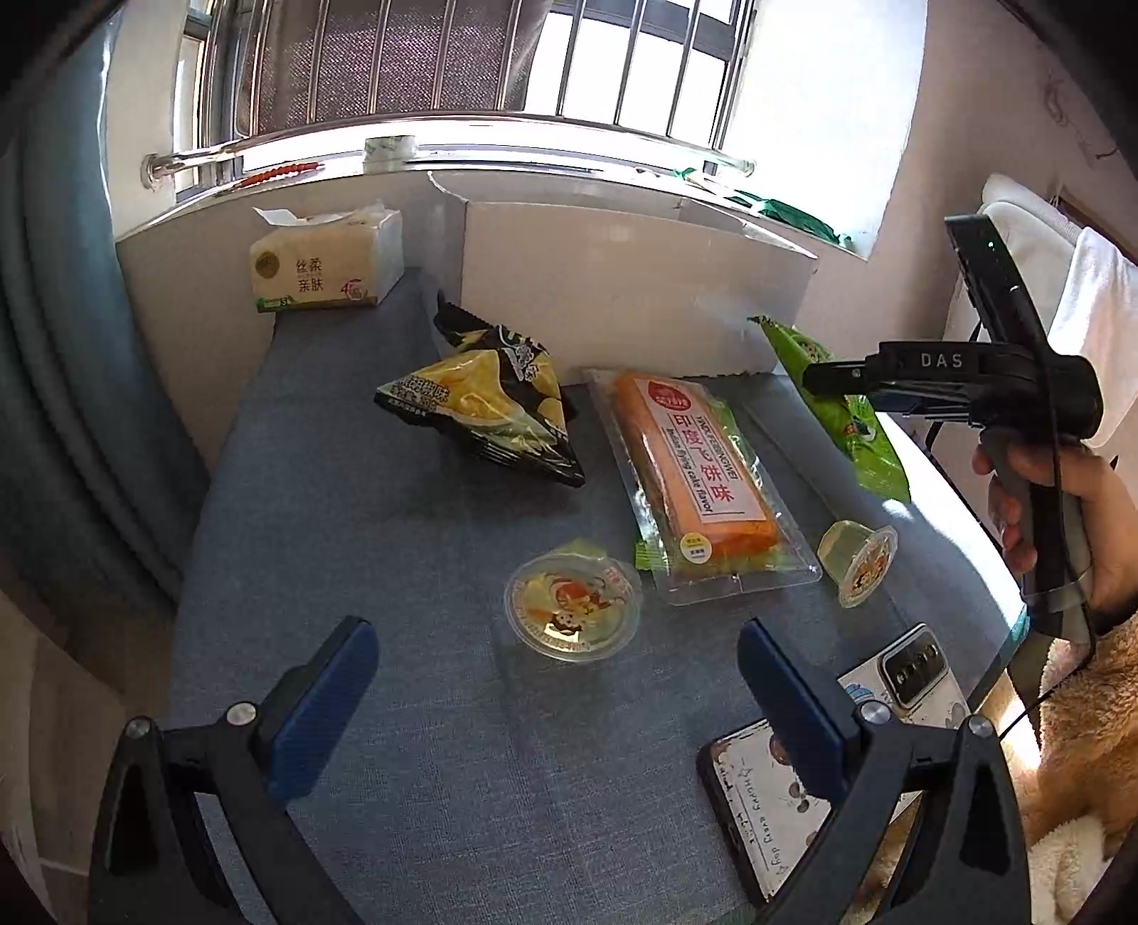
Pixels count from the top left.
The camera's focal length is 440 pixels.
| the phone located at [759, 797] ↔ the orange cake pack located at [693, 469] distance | 14.6 cm |
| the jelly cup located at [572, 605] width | 5.0 cm |
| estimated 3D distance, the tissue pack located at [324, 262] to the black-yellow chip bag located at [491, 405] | 26.6 cm |
